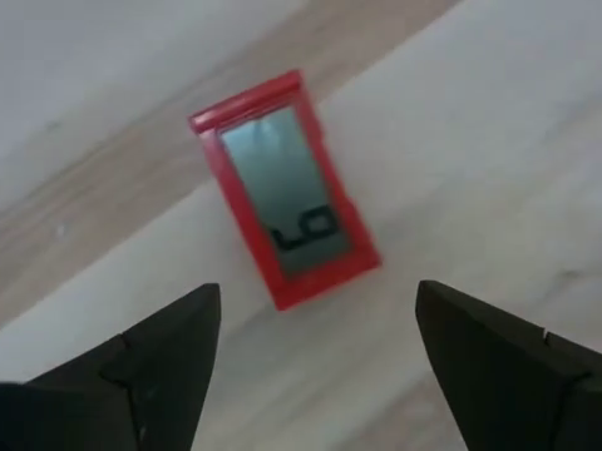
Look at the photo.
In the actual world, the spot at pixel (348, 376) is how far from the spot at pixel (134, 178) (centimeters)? Best guess: 10 centimeters.
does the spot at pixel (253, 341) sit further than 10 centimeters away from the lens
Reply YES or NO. YES
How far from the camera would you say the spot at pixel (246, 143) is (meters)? 0.12 meters or so.
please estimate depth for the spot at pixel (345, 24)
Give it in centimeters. 13 centimeters or so.
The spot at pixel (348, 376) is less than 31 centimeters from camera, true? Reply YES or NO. YES
